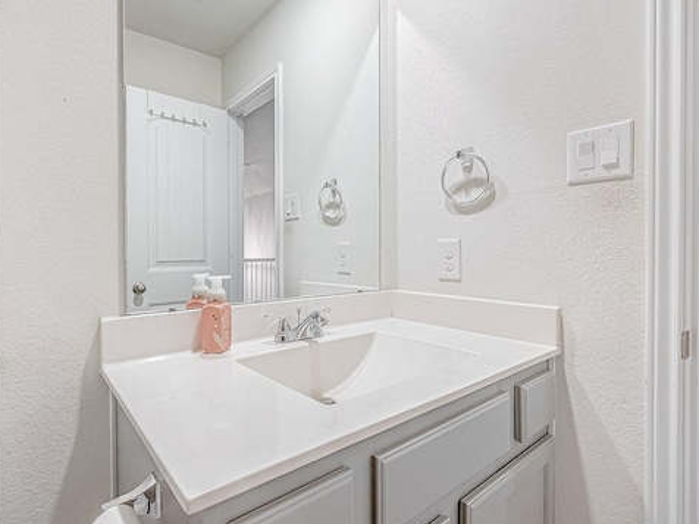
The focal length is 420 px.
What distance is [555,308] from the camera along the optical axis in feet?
3.63

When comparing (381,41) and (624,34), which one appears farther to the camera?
(381,41)

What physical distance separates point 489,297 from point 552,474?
1.50 ft

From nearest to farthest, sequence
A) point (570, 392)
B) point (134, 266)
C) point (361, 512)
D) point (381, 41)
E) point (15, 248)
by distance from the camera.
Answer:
point (361, 512), point (15, 248), point (134, 266), point (570, 392), point (381, 41)

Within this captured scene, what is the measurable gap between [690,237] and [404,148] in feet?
2.57

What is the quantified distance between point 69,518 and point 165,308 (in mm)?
472

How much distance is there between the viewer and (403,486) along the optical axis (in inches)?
26.0

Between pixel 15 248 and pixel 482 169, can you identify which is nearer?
pixel 15 248

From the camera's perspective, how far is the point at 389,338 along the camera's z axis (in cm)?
122

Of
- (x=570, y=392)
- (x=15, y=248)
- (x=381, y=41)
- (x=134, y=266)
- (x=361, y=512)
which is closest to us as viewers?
(x=361, y=512)

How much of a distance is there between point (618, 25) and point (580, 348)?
0.75 meters

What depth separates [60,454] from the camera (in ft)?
2.76

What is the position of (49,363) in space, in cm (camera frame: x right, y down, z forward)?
(-62, 21, 82)

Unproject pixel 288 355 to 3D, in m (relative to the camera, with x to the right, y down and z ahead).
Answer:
(-0.15, 0.23, 1.03)

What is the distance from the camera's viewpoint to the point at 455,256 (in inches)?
51.4

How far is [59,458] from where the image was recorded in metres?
0.84

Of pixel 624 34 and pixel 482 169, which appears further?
pixel 482 169

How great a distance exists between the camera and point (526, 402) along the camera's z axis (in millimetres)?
970

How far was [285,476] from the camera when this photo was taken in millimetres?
524

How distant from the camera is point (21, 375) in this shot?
79cm

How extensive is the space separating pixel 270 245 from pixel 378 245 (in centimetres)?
41

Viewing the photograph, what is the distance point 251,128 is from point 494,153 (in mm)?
682

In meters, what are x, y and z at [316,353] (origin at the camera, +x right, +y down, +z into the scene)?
(-0.09, 0.24, 1.10)
